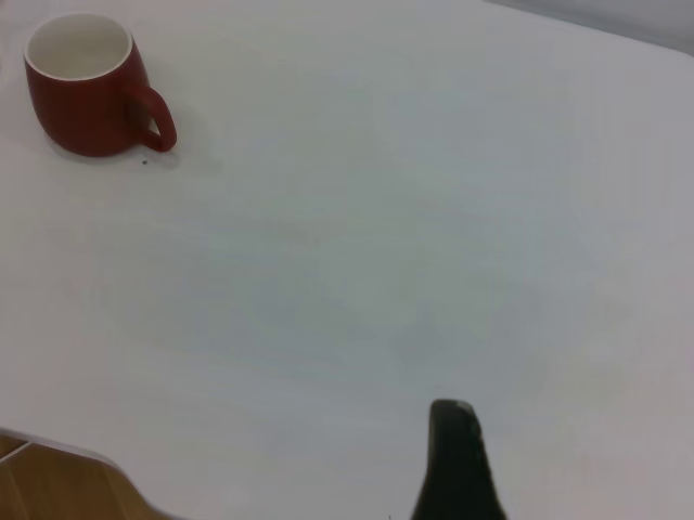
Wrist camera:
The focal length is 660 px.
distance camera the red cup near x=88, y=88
502 mm
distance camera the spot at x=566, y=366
507 mm
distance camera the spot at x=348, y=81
642 mm
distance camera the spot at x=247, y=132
598 mm
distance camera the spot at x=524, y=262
553 mm
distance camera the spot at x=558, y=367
506 mm
